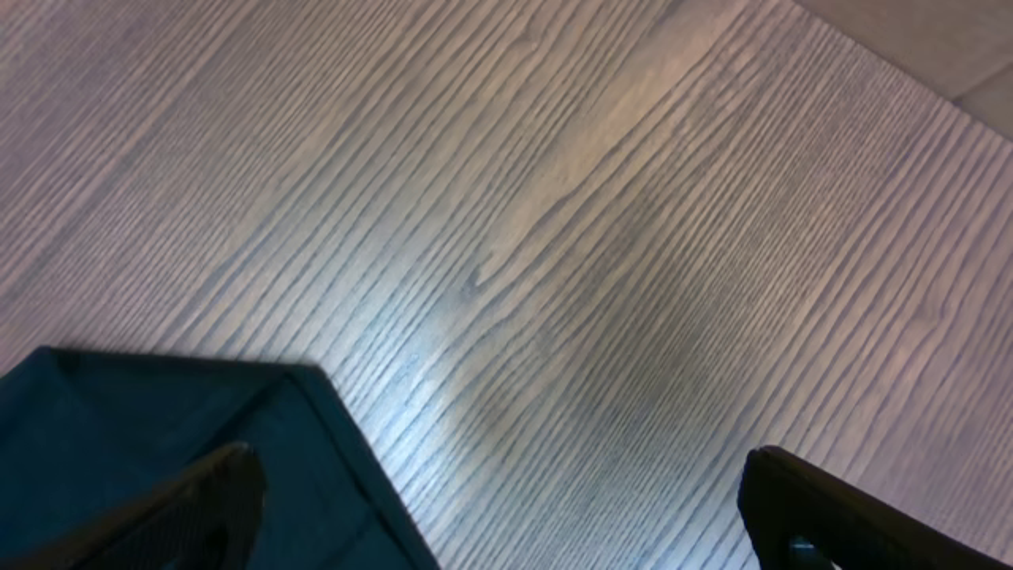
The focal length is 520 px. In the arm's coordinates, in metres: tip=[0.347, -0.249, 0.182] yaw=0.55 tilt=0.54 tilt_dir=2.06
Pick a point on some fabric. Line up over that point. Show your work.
Fabric: at (111, 417)
Going straight down, the gripper lands at: (491, 384)
Error right in the image ≈ -0.207 m
Error up in the image ≈ -0.020 m
Image right, in the arm's axes = (cos(yaw), sin(yaw)) = (cos(0.55), sin(0.55)) = (0.853, 0.523)
Image up, in the arm's axes = (-sin(yaw), cos(yaw)) = (-0.523, 0.853)
Move = error right · image right + error up · image up = -0.207 · (0.853, 0.523) + (-0.020) · (-0.523, 0.853) = (-0.166, -0.125) m
New position = tip + move = (0.347, -0.249) + (-0.166, -0.125) = (0.181, -0.374) m
Length of the move = √((-0.166)² + (-0.125)²) = 0.208 m
Lined up before the move (within 0.02 m)? 0.208 ≥ 0.02, so no
